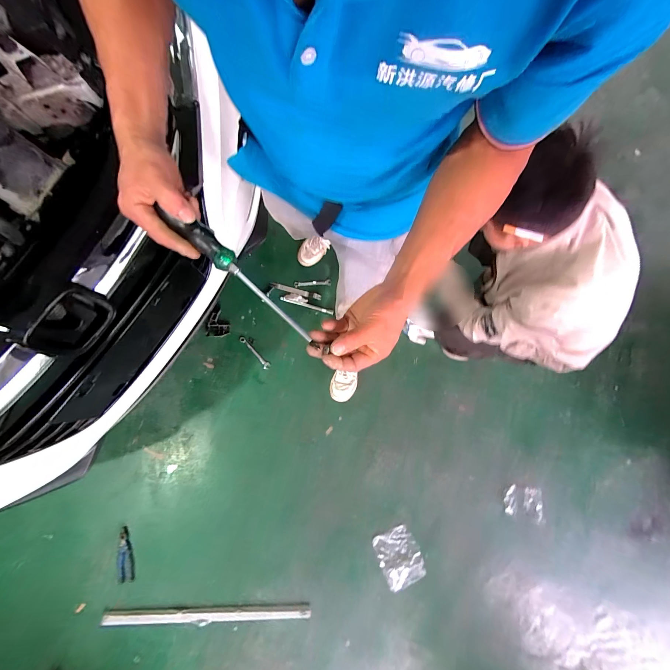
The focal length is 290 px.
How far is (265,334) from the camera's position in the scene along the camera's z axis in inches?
52.41

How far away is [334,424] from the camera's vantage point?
4.211 ft

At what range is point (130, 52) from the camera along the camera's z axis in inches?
12.31

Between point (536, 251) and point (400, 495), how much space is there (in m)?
1.039

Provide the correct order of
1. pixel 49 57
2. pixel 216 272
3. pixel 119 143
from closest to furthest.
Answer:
1. pixel 119 143
2. pixel 49 57
3. pixel 216 272

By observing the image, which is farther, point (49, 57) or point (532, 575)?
point (532, 575)

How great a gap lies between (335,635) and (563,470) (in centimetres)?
114.4

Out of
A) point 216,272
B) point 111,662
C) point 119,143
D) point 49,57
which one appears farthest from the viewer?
point 111,662

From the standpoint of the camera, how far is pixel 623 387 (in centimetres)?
131.7

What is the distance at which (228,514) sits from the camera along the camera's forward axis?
47.75 inches

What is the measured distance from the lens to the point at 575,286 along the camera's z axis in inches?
24.47

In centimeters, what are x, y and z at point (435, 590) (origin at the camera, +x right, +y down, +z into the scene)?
(40.1, 101.5, 116.5)

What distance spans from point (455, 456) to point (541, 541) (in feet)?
1.542

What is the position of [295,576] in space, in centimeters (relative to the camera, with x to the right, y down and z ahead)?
(-15.9, 96.8, 117.3)

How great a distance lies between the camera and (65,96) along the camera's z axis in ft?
1.845

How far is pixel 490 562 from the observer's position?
1.194 metres

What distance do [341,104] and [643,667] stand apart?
6.842 feet

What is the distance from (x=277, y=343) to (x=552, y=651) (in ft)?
5.422

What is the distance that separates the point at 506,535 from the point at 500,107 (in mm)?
1516

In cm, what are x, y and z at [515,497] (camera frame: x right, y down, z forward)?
(76.6, 68.9, 124.0)

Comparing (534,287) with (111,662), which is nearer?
(534,287)

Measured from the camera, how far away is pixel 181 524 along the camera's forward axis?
1.172 m

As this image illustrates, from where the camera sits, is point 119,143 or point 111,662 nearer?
point 119,143
